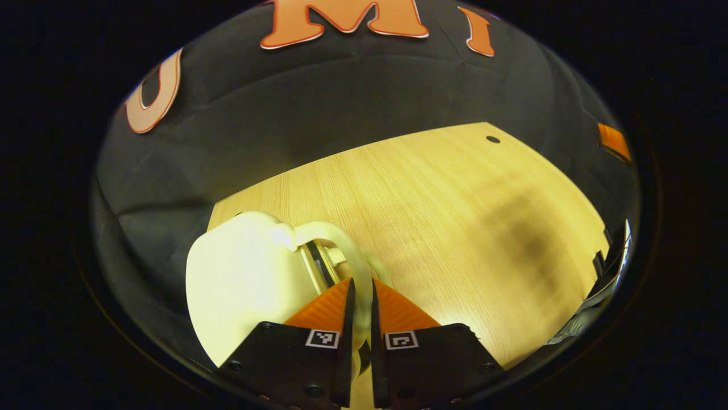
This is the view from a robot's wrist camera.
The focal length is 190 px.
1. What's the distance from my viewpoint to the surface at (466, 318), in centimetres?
19.3 centimetres from the camera.
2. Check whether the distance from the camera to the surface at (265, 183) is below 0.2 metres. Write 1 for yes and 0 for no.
0
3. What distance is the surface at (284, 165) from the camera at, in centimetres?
It's about 47.2 centimetres away.
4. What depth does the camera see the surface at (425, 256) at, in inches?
The depth is 11.0 inches.
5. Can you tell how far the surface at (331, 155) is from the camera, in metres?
The camera is 0.494 metres from the surface at (331, 155).
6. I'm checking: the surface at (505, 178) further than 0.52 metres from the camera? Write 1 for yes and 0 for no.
0
